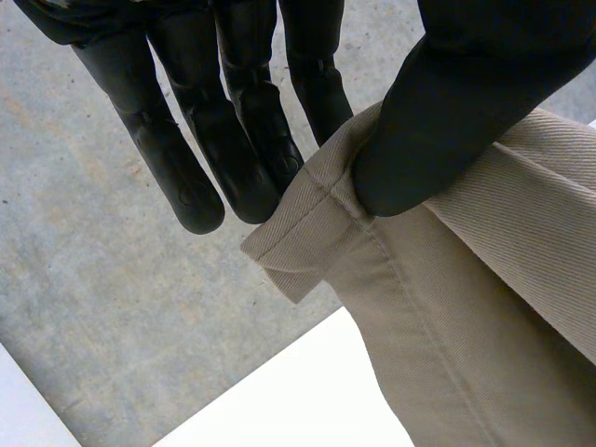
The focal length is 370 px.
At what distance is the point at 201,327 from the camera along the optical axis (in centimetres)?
63.8

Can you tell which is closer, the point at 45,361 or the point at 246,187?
the point at 246,187

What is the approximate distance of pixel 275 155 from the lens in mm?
137

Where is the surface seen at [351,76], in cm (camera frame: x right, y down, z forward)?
(10.0, -28.5, 69.4)

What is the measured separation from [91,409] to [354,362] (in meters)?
0.456

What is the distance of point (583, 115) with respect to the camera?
0.793 m

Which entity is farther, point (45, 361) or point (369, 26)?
point (369, 26)

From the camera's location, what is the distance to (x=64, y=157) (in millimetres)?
597

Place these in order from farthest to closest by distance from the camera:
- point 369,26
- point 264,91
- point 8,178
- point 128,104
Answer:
point 369,26
point 8,178
point 264,91
point 128,104

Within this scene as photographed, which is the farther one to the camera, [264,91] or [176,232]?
[176,232]

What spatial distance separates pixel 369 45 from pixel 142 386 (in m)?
0.745

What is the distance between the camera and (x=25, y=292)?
0.585m

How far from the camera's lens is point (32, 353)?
1.926ft

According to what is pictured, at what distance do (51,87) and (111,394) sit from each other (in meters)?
0.520

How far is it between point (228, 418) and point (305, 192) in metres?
0.544

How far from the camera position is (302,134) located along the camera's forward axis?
675 millimetres

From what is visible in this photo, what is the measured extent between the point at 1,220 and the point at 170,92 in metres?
0.341

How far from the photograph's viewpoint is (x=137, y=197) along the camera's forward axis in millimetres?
618

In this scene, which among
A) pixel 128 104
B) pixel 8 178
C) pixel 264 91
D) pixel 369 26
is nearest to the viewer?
pixel 128 104

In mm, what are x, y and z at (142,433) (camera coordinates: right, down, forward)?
(-267, 354, 619)

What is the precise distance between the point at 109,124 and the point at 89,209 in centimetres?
14.7

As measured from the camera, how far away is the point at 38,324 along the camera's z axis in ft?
1.932

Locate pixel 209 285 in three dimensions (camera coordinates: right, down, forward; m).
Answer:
(-0.158, 0.103, 0.641)
